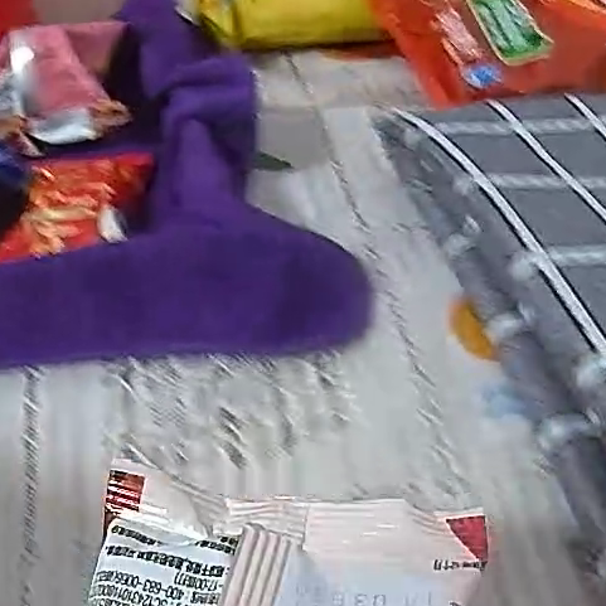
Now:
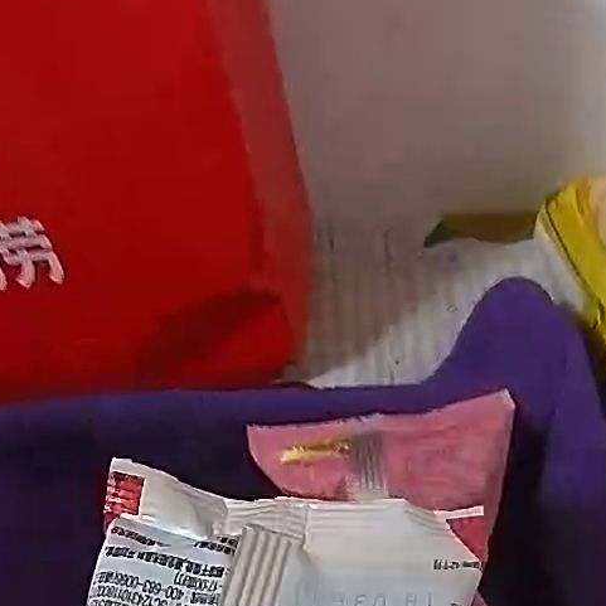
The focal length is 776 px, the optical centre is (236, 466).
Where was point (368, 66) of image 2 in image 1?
out of view
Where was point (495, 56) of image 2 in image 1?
out of view
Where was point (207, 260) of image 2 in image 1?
out of view
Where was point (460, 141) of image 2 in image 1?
out of view
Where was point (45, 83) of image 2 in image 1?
out of view
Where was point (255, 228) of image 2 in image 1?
out of view
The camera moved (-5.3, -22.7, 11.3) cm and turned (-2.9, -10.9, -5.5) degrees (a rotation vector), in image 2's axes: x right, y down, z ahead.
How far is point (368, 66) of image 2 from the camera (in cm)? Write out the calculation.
In image 1: out of view, so can't triangulate
Estimated depth: about 28.9 cm
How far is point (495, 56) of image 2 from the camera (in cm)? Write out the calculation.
In image 1: out of view, so can't triangulate
Estimated depth: about 27.8 cm
